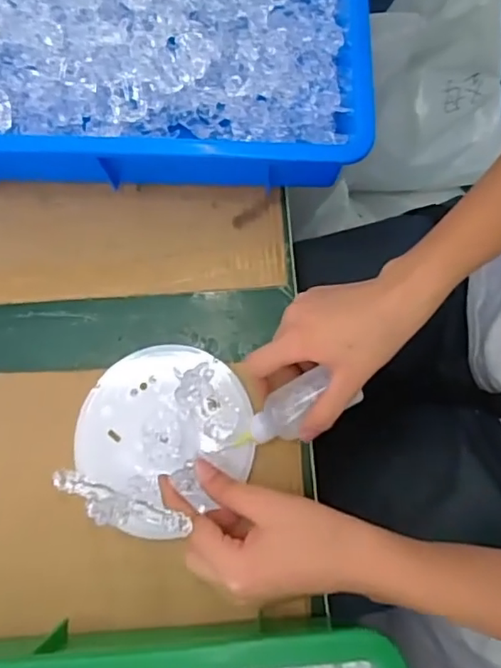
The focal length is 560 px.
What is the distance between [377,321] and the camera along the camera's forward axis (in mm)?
379

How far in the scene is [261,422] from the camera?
43.2 cm

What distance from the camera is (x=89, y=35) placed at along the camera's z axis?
423 millimetres

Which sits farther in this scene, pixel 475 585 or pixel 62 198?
pixel 62 198

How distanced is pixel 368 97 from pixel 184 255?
202mm

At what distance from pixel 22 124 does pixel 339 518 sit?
37.9cm

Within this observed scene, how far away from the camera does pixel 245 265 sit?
47.4 centimetres

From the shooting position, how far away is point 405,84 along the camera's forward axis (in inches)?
38.25

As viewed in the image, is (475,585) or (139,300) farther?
(139,300)

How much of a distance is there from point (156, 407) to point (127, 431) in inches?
1.04

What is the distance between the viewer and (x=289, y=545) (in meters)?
0.360

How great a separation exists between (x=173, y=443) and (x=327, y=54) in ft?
1.104

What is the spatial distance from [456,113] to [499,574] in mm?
913

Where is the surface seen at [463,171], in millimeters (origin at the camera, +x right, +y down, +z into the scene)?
(454, -352, 1135)

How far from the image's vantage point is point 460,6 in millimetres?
888

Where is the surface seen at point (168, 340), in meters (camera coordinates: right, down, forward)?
(-0.066, -0.001, 0.467)

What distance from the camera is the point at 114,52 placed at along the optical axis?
0.423 metres

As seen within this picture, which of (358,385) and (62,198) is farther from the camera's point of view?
(62,198)

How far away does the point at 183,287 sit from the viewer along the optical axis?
0.475 m

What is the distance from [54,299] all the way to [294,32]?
0.305m

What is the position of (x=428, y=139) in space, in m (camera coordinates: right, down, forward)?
(0.365, -0.401, 1.080)

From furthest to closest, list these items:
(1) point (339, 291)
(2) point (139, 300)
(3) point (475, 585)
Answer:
(2) point (139, 300)
(1) point (339, 291)
(3) point (475, 585)

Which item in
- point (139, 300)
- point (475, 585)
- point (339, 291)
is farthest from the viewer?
point (139, 300)
